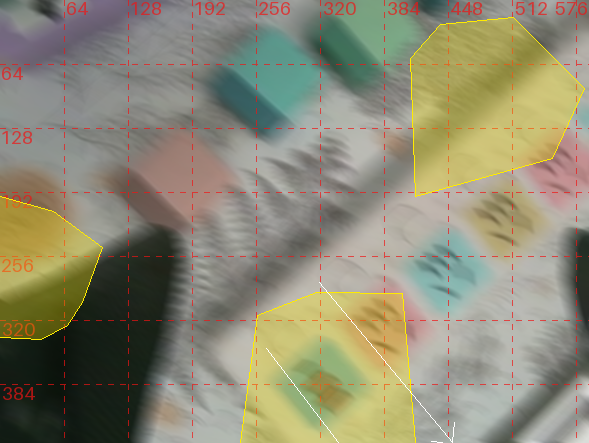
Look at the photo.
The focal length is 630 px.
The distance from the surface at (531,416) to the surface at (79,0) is 32.7 centimeters.
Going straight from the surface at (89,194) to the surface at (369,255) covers 14.5 centimeters.
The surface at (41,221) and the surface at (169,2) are 13.0 centimeters apart.
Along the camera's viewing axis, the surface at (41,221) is 33.1 centimeters out.
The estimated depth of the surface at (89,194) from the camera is 33.3 centimeters.
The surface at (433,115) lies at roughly 34.8 centimeters from the camera.
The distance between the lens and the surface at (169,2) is 33.3 centimeters.
